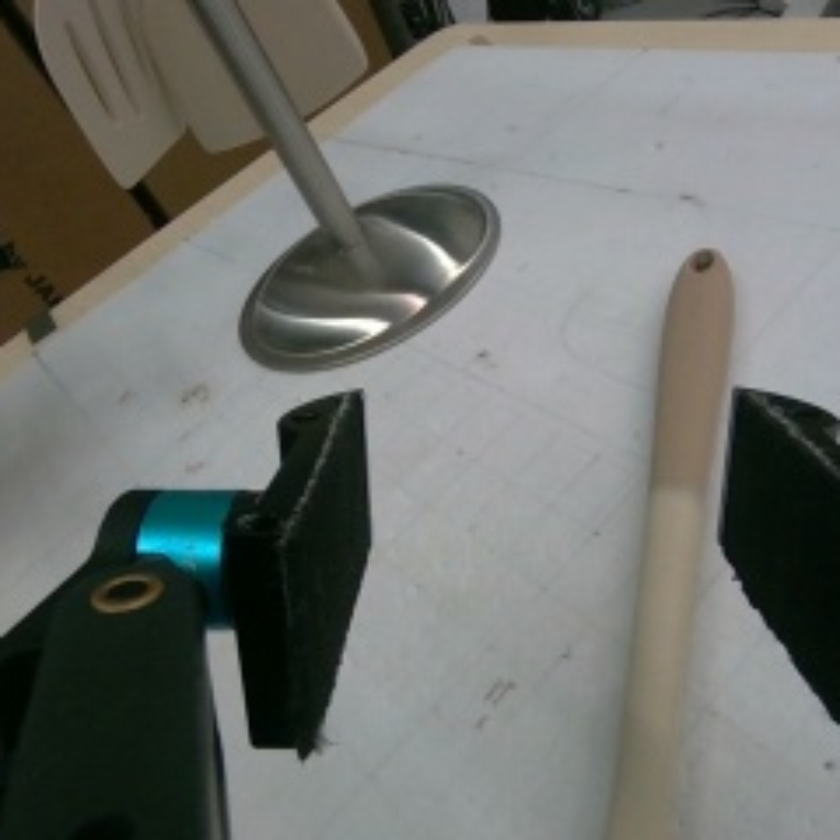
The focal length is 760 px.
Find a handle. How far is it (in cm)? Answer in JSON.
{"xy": [677, 474], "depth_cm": 21.6}
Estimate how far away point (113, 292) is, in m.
0.54
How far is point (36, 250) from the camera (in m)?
1.76
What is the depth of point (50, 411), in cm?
42.5
